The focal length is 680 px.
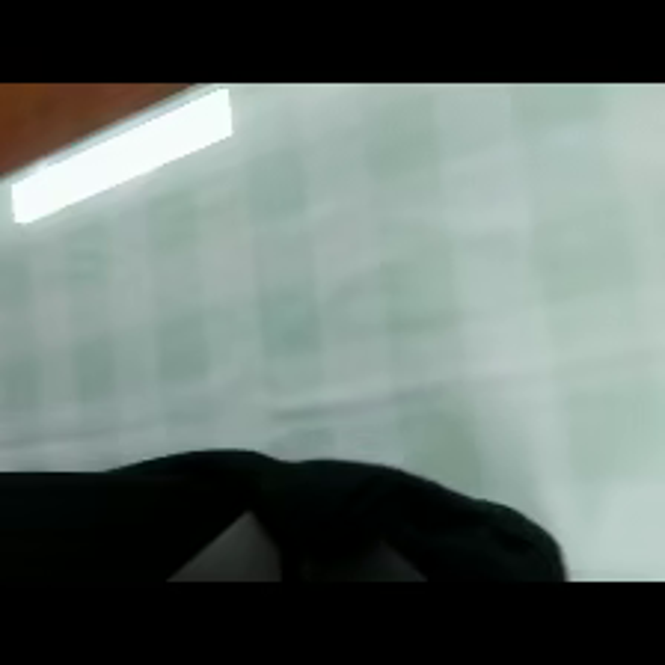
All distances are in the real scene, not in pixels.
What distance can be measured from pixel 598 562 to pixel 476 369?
103 millimetres

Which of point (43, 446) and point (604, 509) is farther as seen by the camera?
point (43, 446)

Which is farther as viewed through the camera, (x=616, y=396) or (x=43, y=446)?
(x=43, y=446)

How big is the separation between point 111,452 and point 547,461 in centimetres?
28.5

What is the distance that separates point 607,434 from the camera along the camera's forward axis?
1.013 ft

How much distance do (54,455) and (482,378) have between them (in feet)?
1.020

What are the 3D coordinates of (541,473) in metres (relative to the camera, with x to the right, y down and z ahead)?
(0.119, 0.049, 0.319)

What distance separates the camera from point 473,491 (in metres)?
0.335

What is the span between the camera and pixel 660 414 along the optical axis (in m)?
0.299

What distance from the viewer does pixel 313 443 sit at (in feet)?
1.262

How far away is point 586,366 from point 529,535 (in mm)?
83

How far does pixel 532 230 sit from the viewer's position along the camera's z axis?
12.99 inches

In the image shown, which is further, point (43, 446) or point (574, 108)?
point (43, 446)

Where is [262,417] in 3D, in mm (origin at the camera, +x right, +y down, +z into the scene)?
(-15, 28, 404)

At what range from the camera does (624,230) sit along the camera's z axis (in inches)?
12.20

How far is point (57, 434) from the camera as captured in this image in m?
0.491

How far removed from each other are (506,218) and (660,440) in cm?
12.5

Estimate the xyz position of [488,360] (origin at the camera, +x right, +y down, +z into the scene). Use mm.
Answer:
(99, -4, 337)

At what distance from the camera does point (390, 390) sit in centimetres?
36.3

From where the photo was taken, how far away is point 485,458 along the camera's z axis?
13.12 inches

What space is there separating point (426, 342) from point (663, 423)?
114 mm
